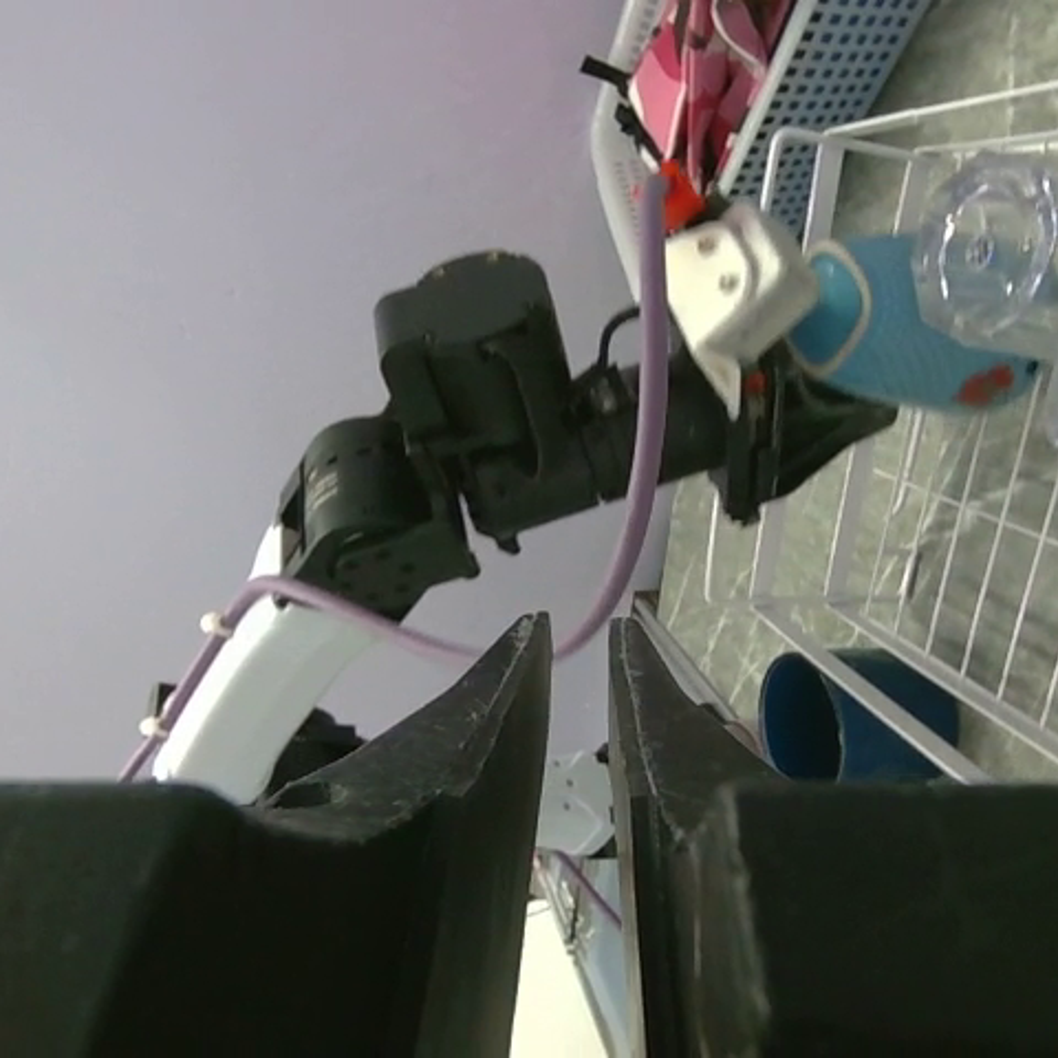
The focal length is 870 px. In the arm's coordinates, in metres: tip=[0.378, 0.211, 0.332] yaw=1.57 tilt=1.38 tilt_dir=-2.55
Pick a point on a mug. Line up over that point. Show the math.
Mug: at (889, 331)
Spot straight below the gripper: right of the picture
Error right in the picture ≈ -0.142 m
Error up in the picture ≈ 0.111 m
Picture right, in the arm's axes = (cos(yaw), sin(yaw)) = (cos(1.57), sin(1.57)) = (0.001, 1.000)
Picture up, in the arm's axes = (-sin(yaw), cos(yaw)) = (-1.000, 0.001)
Move = error right × picture right + error up × picture up = -0.142 × (0.001, 1.000) + 0.111 × (-1.000, 0.001) = (-0.111, -0.142) m
New position = tip + move = (0.378, 0.211) + (-0.111, -0.142) = (0.267, 0.069) m
Distance to move = √((-0.111)² + (-0.142)²) = 0.180 m
Lined up to begin with (within 0.02 m)? 0.180 ≥ 0.02, so no
